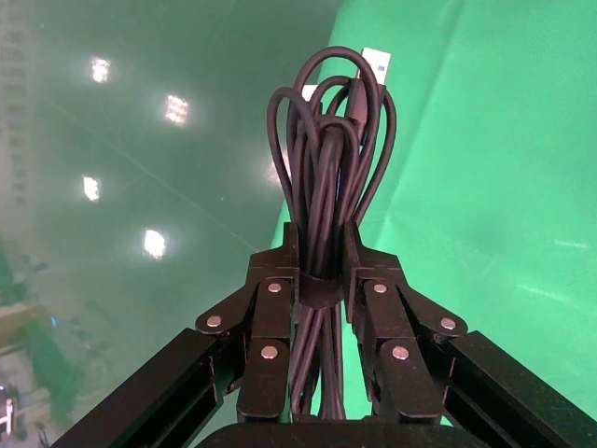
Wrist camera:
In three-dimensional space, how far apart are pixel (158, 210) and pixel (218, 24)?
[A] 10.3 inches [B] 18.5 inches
[A]
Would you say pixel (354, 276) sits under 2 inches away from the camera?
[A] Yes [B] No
[B]
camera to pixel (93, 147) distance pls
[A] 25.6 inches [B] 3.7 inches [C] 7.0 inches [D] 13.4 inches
[A]
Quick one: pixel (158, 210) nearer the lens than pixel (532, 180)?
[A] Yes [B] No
[B]
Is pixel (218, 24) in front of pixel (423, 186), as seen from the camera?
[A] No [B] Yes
[A]
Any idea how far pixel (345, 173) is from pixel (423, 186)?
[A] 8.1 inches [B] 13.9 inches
[A]
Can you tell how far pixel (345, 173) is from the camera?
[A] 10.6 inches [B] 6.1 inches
[B]
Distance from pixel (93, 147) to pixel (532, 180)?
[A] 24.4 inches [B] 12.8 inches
[A]
